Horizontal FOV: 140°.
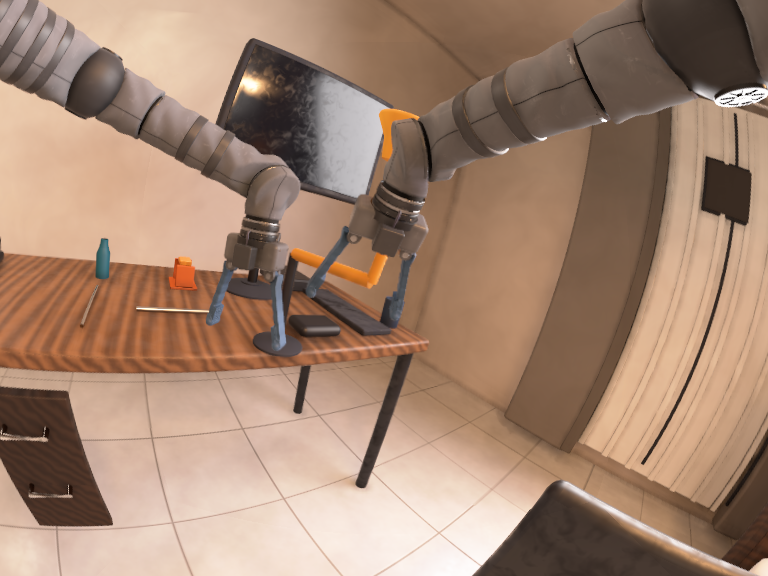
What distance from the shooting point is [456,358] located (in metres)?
2.506

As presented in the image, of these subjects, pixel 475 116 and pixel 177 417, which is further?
pixel 177 417

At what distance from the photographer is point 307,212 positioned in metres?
1.789

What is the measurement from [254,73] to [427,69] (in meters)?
1.849

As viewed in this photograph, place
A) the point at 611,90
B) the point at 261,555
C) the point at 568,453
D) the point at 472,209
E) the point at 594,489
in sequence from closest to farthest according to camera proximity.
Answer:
the point at 611,90
the point at 261,555
the point at 594,489
the point at 568,453
the point at 472,209

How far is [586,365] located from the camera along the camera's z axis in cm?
159.2

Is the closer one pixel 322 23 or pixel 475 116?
pixel 475 116

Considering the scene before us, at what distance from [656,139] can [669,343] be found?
1233 millimetres

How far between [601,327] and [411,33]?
93.18 inches

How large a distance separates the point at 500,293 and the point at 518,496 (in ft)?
4.757

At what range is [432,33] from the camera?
181.6cm

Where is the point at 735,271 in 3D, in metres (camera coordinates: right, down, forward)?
(1.977, -0.093, 0.955)

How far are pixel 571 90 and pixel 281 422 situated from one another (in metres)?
1.668

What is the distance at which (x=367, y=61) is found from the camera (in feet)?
5.420

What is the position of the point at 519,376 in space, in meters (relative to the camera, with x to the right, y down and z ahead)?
(0.994, 0.649, 2.093)

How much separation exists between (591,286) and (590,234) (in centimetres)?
32.0

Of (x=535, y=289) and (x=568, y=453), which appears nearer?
(x=568, y=453)

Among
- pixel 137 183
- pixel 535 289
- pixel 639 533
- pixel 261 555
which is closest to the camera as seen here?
pixel 639 533

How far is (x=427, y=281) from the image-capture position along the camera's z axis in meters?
2.744

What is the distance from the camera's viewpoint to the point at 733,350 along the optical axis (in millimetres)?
935

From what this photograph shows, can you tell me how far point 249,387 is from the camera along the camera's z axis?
1.651m

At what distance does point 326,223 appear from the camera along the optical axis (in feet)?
6.234

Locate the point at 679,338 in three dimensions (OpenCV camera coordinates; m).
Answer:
(1.693, 0.289, 1.215)
